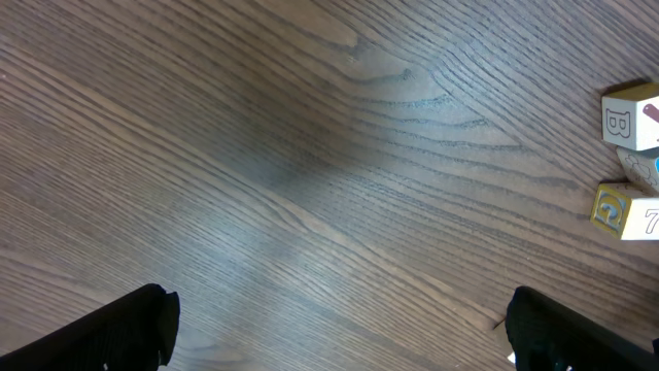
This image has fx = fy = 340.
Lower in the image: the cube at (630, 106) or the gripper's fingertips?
The gripper's fingertips.
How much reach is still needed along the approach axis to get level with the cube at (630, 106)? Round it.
Roughly 5 inches.
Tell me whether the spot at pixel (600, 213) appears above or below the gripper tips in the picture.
Above.
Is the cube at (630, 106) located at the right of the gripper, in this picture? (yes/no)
Yes.
